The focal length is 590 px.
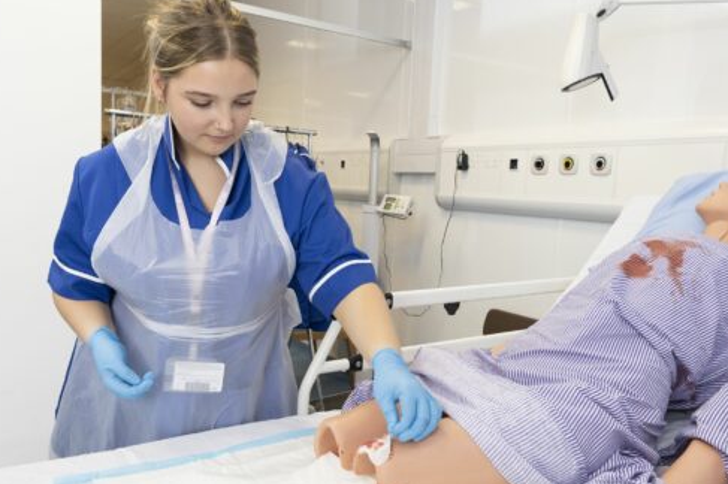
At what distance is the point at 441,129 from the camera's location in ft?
9.78

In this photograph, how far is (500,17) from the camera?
8.53 feet

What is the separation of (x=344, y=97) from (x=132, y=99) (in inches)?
50.6

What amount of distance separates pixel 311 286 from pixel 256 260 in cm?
12

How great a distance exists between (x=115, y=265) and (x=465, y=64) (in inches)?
85.8

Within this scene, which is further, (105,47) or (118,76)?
(118,76)

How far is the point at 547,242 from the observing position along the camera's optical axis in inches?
92.6

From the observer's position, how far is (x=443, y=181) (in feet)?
9.27

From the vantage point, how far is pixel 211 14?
1.04 meters

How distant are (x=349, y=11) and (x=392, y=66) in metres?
0.64

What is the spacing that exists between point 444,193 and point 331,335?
177 cm

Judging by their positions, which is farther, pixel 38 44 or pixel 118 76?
pixel 118 76

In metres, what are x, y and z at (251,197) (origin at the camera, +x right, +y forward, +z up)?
(-0.21, 1.11, 0.08)

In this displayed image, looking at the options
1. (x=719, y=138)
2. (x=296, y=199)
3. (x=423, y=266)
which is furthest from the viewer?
(x=423, y=266)

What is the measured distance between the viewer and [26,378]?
6.70 ft

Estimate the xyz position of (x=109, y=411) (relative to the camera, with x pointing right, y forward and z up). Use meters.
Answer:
(-0.50, 1.16, -0.33)

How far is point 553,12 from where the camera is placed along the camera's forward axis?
2.35 metres

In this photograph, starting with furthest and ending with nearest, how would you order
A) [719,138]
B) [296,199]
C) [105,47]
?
[105,47] > [719,138] > [296,199]

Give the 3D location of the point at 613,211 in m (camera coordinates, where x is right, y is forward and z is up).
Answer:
(0.86, 2.03, 0.11)

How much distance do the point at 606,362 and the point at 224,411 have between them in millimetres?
712

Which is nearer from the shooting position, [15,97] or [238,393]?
[238,393]

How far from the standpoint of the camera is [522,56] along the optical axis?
8.16 feet

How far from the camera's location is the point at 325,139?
4014 millimetres
